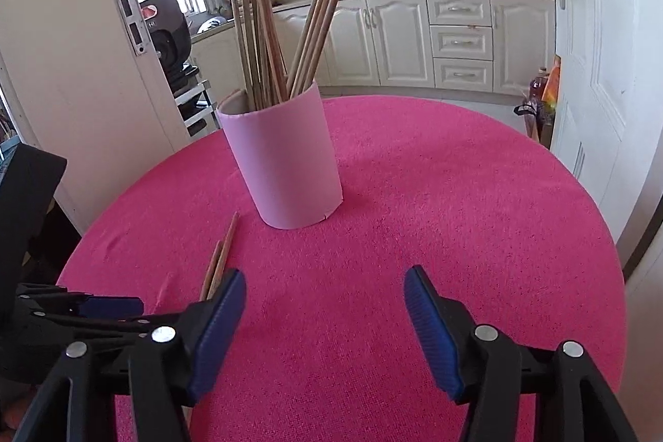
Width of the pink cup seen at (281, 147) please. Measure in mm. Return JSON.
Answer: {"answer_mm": 77}
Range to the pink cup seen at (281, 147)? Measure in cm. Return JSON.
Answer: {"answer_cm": 22.3}
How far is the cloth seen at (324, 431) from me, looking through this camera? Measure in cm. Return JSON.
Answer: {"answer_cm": 13.3}
